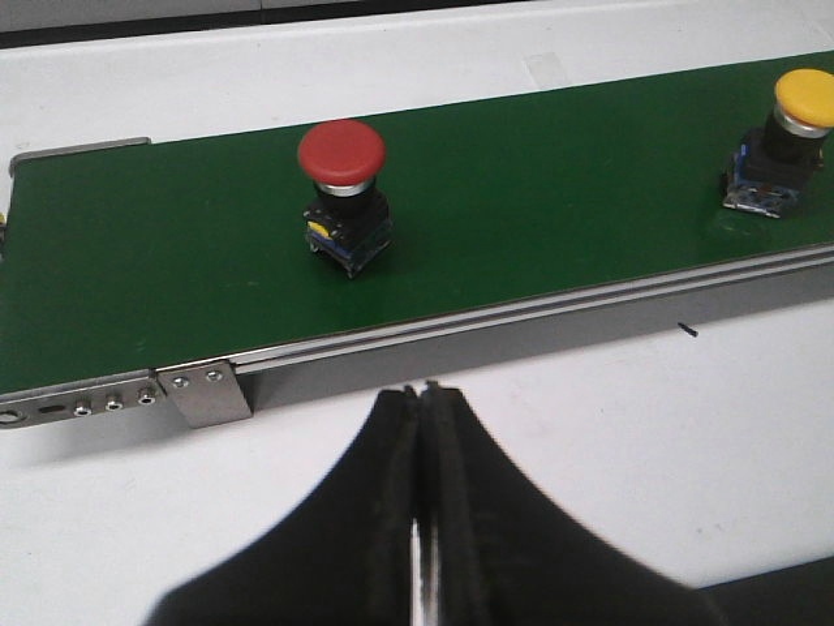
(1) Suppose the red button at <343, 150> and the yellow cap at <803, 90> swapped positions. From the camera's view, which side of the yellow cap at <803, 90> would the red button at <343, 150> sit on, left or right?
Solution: Right
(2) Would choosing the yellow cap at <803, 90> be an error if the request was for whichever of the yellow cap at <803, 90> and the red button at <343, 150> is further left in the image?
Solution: Yes
